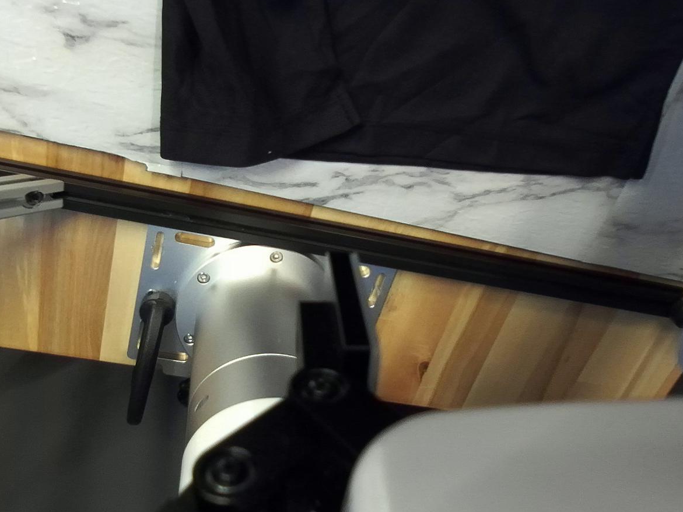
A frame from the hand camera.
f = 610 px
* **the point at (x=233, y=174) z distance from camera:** 41 centimetres
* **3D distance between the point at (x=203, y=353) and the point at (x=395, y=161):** 18 centimetres
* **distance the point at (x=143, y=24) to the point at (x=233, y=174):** 11 centimetres
